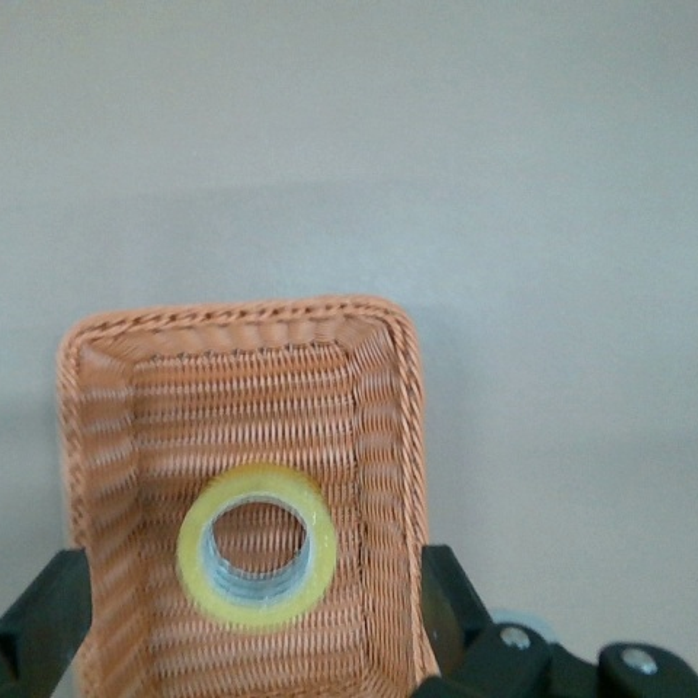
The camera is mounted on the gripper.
The real width of the tape located at [259, 611] is roughly 11.6cm.
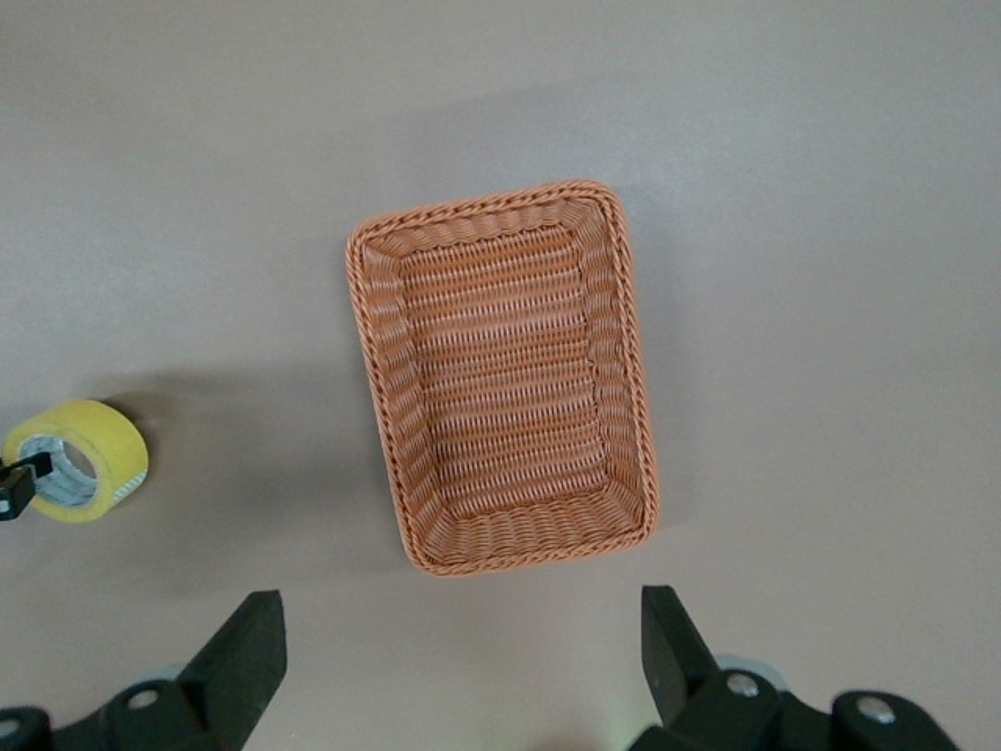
The real width of the basket located at [501, 377] is roughly 24.6cm.
